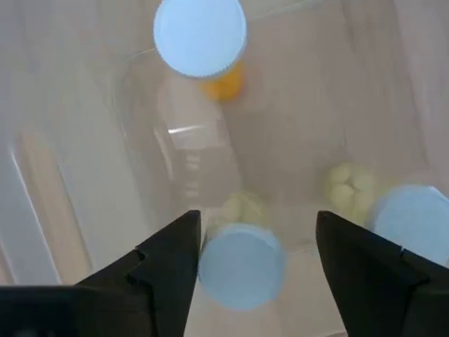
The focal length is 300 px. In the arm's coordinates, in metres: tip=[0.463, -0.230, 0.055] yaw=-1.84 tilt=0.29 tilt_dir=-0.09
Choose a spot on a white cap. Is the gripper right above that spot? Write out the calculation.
White cap: pixel (199, 29)
Where the gripper would land: (263, 222)
Gap right in the image ≈ -0.019 m
Gap up in the image ≈ 0.059 m
Image right, in the arm's axes = (cos(yaw), sin(yaw)) = (cos(-1.84), sin(-1.84)) = (-0.266, -0.964)
Image up, in the arm's axes = (-sin(yaw), cos(yaw)) = (0.964, -0.266)
Move = gap right · image right + gap up · image up = -0.019 · (-0.266, -0.964) + 0.059 · (0.964, -0.266) = (0.062, 0.003) m
New position = tip + move = (0.463, -0.230) + (0.062, 0.003) = (0.525, -0.227) m
Length of the move = √(0.062² + 0.003²) = 0.062 m
Lined up (within 0.02 m)? 0.062 ≥ 0.02, so no
